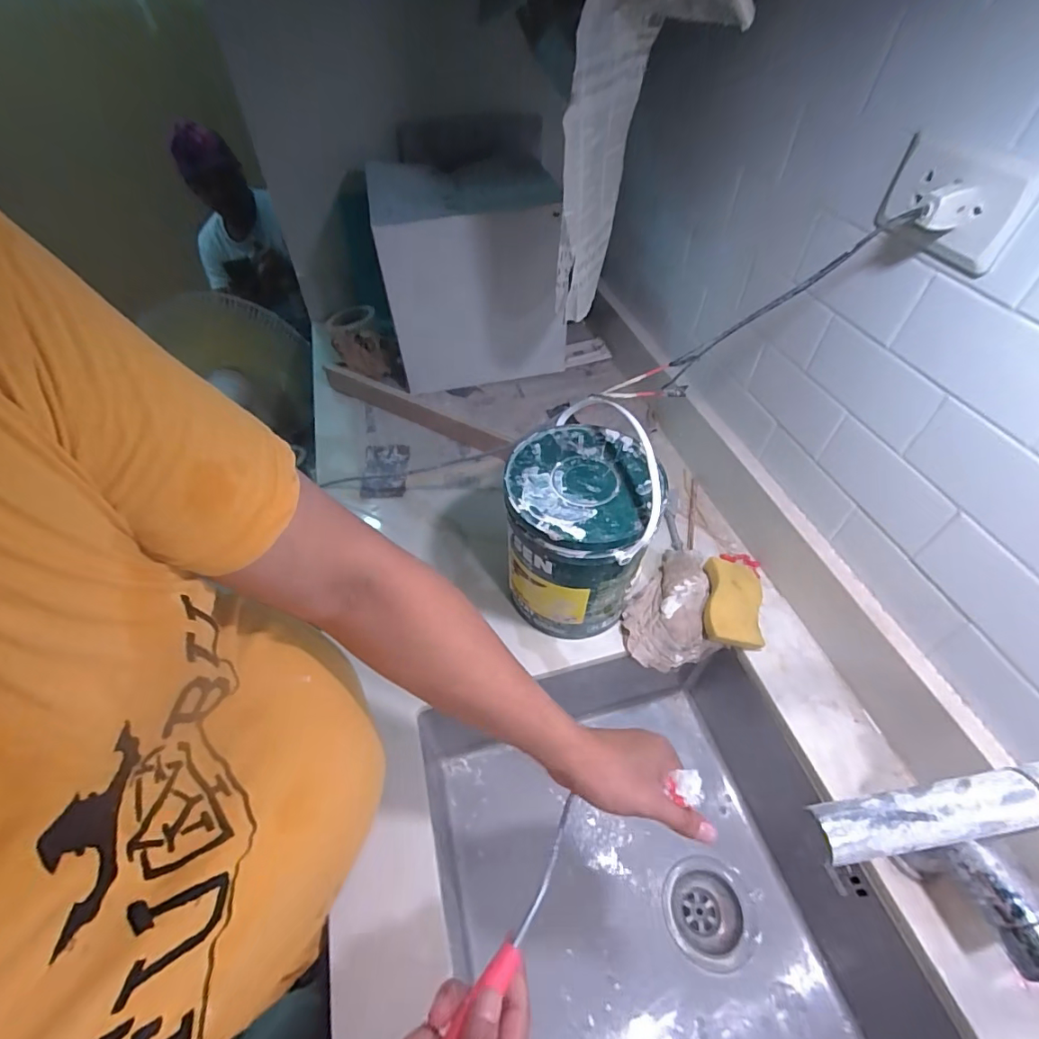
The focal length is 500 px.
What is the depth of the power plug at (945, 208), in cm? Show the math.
Edge pixels: (914, 221), (981, 199)
Physical size: about 5.4 cm
Size in the image = sqrt((981 - 914)^2 + (221 - 199)^2) = 71 px
Depth = focal length * physical size / size in the image = 500 * 5.4 / 71 = 38.0 cm
